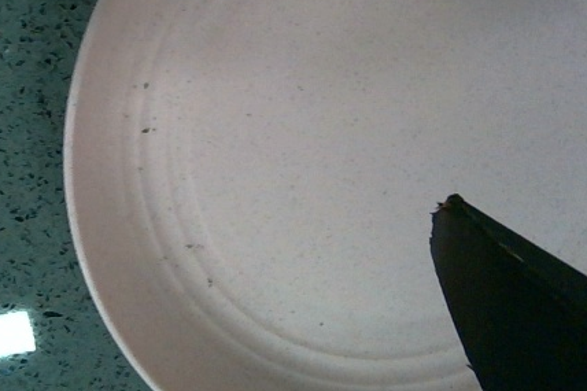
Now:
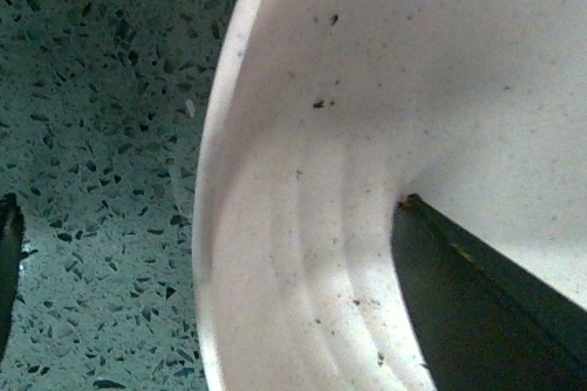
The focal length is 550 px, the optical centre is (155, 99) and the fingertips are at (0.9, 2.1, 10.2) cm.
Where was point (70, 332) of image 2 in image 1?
[26, 280]
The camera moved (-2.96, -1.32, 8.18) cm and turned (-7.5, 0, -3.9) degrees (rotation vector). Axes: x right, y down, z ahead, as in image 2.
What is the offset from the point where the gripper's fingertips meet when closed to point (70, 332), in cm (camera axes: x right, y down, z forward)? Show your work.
Match in image 1: (26, 280)
Lens distortion: small
Corrected for the turn = (26, 280) rotated by (7.5, 0, 3.9) degrees = (21, 194)
Shift in y = 194 − 332 = -138 px
Pixels from centre = 194 − 99 = 95 px
Depth = (focal length × move down − pixels from centre × move ahead) / shift = (550 × (-1.32) − 95 × 8.18) / (-138) = (-726 − 777.1) / (-138) = -1503.1 / (-138) = 10.9 cm
Right of the camera = (x − centre x) × depth / focal length = (70 − 155) × 10.9 / 550 = -1.7 cm
Down from the camera = (y − centre y) × depth / focal length = (332 − 99) × 10.9 / 550 = 4.6 cm
Offset = (right, down, depth) − fingertips = (-1.7, 4.6, 10.9) − (0.9, 2.1, 10.2) = (-2.6, 2.5, 0.7) cm
Would the fingertips close on that exact spot? no
